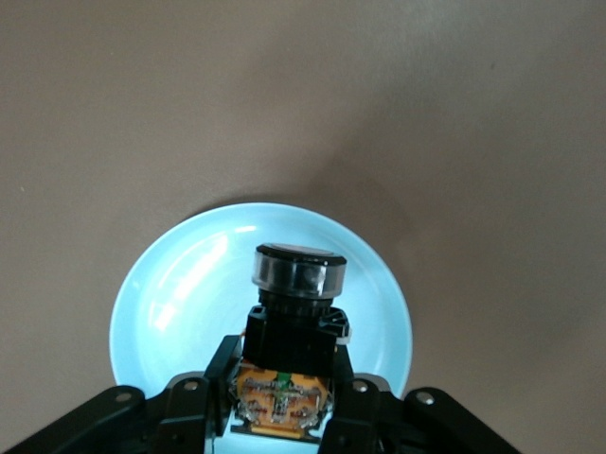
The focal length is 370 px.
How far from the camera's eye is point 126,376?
0.23 meters

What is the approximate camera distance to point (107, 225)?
227 mm

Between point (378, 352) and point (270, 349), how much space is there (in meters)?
0.13

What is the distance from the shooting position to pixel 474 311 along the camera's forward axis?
243mm

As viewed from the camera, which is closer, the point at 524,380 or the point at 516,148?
the point at 516,148

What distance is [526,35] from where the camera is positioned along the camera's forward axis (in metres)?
0.21

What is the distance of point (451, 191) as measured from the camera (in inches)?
8.98

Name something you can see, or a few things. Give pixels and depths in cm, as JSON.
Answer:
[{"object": "orange switch", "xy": [292, 351], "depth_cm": 12.6}]

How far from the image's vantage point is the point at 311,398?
0.12 m

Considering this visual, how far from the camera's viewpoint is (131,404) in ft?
0.35

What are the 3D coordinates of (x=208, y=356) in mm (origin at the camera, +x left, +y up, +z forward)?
(63, -81, 236)

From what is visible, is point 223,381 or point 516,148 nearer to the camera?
point 223,381

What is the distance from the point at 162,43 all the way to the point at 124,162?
0.07m

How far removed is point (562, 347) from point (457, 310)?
8.1 cm

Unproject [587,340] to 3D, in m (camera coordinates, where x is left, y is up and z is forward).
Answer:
(-0.193, -0.075, 0.249)

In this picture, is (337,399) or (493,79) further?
(493,79)

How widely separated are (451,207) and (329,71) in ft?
0.37

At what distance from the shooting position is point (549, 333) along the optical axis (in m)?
0.25
